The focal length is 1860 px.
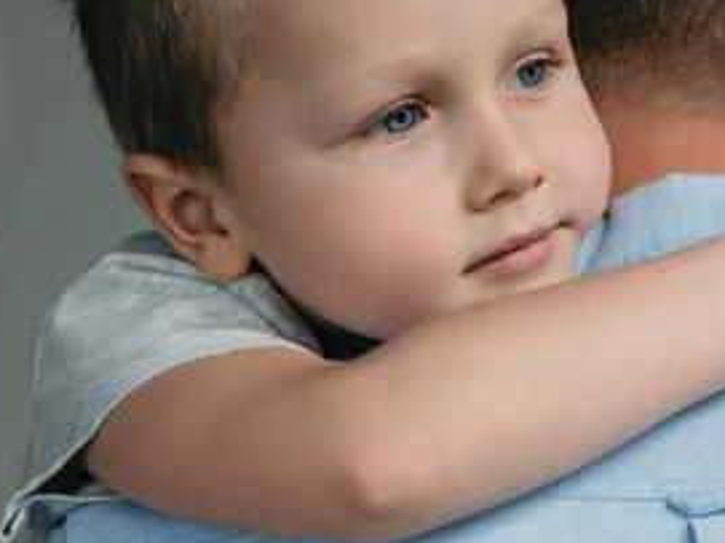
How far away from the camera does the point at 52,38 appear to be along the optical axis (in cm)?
361

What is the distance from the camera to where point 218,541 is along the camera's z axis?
790 mm

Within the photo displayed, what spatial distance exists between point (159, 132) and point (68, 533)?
253 millimetres

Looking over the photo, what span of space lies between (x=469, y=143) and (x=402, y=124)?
0.04 m

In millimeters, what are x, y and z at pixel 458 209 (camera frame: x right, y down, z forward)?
(47, -30, 901)

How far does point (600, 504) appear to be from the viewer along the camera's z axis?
750 mm

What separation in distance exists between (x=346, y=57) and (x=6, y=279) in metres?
2.78

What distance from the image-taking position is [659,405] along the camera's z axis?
2.41 feet

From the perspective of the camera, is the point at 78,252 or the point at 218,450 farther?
the point at 78,252

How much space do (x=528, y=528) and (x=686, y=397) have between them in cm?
8

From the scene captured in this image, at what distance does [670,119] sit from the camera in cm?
102

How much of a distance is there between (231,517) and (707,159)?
0.38 meters

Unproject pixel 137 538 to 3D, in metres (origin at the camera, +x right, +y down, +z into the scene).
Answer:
(-0.10, 0.12, 0.81)

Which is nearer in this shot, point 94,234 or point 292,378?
point 292,378

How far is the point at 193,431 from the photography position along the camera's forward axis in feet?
2.56

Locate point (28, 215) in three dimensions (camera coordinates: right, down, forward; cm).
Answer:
(-63, -11, 358)

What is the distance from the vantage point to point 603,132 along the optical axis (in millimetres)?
983

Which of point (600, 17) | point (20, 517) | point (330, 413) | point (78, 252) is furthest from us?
point (78, 252)

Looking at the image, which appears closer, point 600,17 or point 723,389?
point 723,389

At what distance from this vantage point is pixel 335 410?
0.72m

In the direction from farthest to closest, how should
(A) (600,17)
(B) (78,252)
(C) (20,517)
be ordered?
(B) (78,252) > (A) (600,17) > (C) (20,517)

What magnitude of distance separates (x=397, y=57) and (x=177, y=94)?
145mm

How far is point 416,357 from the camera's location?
0.73 metres
